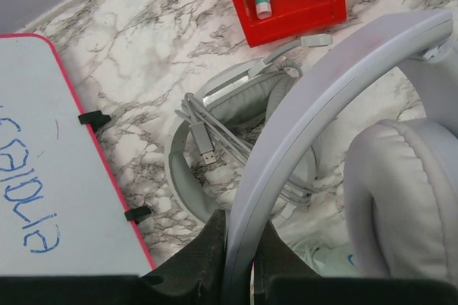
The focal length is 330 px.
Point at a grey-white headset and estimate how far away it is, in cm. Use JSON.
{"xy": [444, 224], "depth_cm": 9.2}
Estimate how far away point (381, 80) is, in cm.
39.2
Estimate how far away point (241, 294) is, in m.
0.10
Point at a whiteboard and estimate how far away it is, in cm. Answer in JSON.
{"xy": [29, 203], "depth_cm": 39.0}
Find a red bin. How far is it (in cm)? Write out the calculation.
Position in the image: (308, 10)
Endpoints: (239, 18), (346, 18)
Size in pixels = 346 - 239 = 107 px
True size ≈ 12.3 cm
Depth = focal length · true size / size in pixels = 330 · 12.3 / 107 = 37.9 cm
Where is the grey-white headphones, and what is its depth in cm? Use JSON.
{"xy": [241, 95], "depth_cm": 33.5}
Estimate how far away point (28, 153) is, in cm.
40.9
